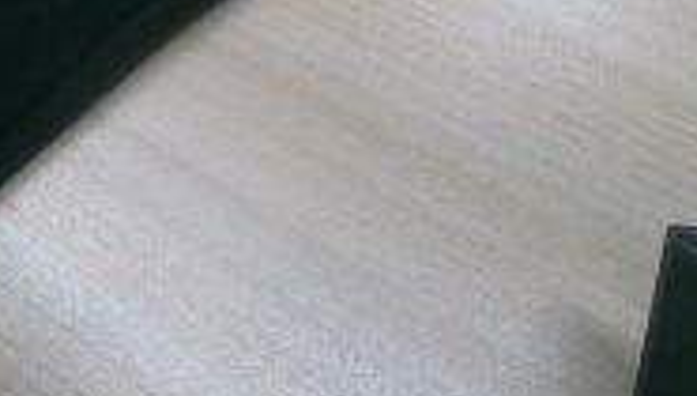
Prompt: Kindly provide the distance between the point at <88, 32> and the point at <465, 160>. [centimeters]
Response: Around 6.2 centimetres.

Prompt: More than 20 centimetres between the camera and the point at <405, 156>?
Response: No.

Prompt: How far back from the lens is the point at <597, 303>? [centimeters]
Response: Around 11.8 centimetres.

